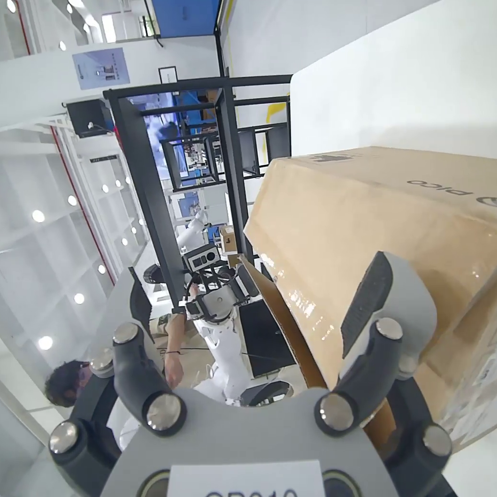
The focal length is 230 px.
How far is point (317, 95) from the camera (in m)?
0.433
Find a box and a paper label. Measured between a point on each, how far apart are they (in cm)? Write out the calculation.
Box: at (486, 232), depth ≈ 9.0 cm
Paper label: at (280, 478), depth ≈ 4.7 cm
Difference in the image plane ≈ 10.4 cm
Depth difference = 9.0 - 4.7 = 4.3 cm
Total distance = √(difference in the image plane² + depth difference²) = √(10.4² + 4.3²) = 11.3 cm
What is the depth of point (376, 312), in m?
0.077
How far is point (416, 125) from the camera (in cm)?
25.8
